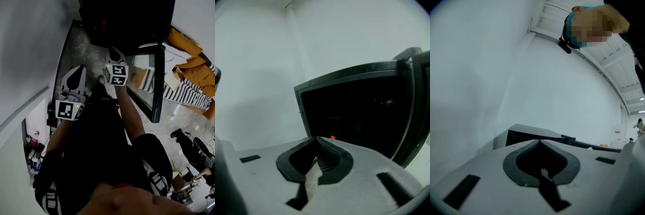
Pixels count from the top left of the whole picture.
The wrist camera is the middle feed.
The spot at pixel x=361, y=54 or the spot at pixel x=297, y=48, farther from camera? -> the spot at pixel x=297, y=48
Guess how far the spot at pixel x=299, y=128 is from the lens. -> 0.625 m
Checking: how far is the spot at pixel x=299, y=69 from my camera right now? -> 0.546 m
